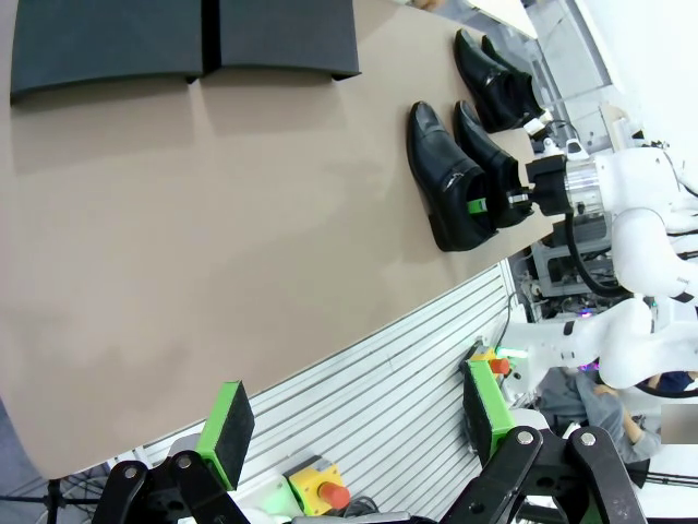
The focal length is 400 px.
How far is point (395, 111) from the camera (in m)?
0.651
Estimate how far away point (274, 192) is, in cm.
48.7
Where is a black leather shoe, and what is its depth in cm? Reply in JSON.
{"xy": [449, 179], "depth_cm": 61.6}
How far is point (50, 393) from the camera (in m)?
0.297
